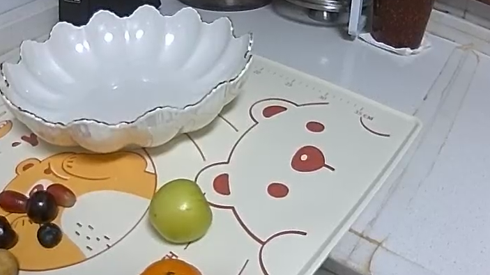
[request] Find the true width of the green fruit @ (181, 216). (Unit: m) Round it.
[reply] About 0.04 m, judging by the image.
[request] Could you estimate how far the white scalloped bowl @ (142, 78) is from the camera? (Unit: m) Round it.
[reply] The depth is 0.54 m.
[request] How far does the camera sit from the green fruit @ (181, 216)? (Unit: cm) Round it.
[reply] Depth: 31 cm.
